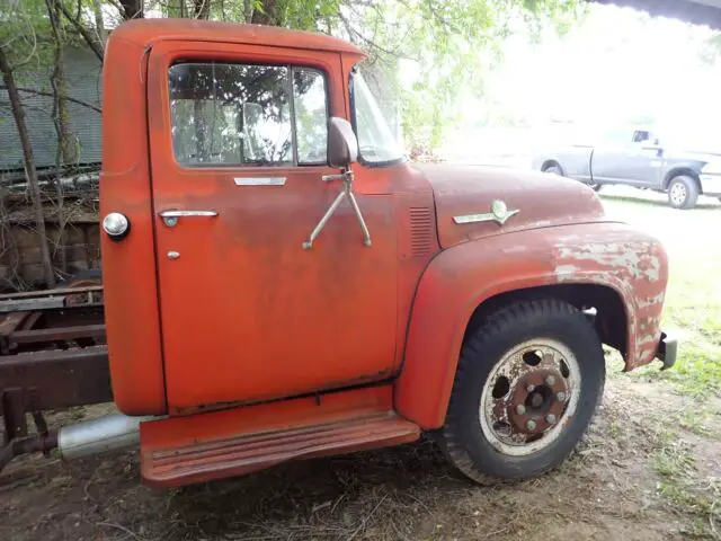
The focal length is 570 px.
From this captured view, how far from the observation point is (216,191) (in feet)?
7.65

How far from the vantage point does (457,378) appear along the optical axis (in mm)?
2729

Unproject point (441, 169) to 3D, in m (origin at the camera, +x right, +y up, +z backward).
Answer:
(0.44, 0.55, -3.12)

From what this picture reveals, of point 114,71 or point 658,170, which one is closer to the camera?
point 114,71

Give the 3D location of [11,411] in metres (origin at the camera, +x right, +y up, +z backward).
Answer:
(-1.54, -0.63, -2.54)

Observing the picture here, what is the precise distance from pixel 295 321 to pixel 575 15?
16.8ft

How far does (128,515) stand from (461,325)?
184 cm

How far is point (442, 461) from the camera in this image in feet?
10.6

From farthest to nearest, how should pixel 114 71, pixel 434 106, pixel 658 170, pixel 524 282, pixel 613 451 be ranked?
pixel 658 170, pixel 434 106, pixel 613 451, pixel 524 282, pixel 114 71

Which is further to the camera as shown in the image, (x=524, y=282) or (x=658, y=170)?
(x=658, y=170)

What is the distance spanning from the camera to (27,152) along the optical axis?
5195 mm

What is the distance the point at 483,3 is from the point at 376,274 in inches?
195

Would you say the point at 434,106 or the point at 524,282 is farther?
the point at 434,106

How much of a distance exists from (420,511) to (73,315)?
2.27 metres

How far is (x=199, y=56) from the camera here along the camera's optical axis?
2.34m

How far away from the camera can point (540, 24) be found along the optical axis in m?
6.61

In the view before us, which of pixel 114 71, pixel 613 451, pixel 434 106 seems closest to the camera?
pixel 114 71

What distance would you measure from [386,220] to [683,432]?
2344 millimetres

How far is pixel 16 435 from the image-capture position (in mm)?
2559

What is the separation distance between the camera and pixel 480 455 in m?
2.83

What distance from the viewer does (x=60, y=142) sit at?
5.54 meters

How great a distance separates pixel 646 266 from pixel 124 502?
2921 mm

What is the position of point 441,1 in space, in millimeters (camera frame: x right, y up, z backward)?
(910, 3036, -6484)
